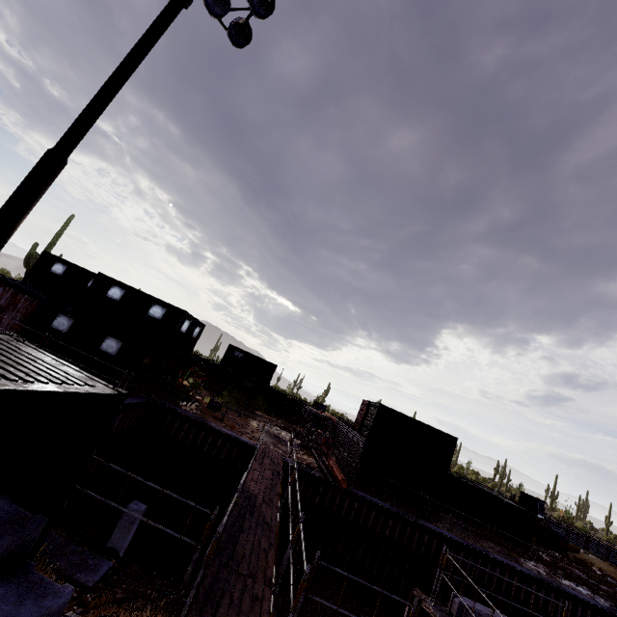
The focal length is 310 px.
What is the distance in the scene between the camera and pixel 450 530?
17.9 meters

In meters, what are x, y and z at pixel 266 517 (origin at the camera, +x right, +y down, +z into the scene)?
(-1.23, 6.14, 9.08)

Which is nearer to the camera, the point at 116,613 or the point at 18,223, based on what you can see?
the point at 116,613

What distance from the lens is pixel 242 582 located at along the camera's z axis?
19.3ft

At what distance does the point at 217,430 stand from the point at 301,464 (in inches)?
199

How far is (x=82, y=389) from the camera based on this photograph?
13.1 feet

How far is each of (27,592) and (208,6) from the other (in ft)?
32.7

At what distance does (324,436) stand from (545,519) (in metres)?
23.9

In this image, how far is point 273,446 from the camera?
1866cm

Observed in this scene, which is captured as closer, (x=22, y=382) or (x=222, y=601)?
(x=22, y=382)

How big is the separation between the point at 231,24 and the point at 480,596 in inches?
991

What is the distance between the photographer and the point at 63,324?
52.8 ft

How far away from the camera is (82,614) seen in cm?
408

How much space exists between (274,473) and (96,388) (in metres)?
10.9

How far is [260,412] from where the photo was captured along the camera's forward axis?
32.2 meters

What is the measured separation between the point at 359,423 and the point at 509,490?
3057 inches

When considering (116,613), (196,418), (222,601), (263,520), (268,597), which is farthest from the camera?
(196,418)

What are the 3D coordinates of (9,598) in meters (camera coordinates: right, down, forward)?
(-2.58, 2.50, 2.66)

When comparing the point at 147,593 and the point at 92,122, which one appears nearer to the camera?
the point at 147,593

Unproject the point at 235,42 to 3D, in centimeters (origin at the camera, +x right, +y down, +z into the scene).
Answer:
(-171, -624, 725)

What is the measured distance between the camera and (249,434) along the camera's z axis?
18.8 m

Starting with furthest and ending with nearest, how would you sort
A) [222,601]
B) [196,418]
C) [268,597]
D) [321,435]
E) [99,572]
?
[321,435], [196,418], [268,597], [222,601], [99,572]

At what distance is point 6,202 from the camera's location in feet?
17.3
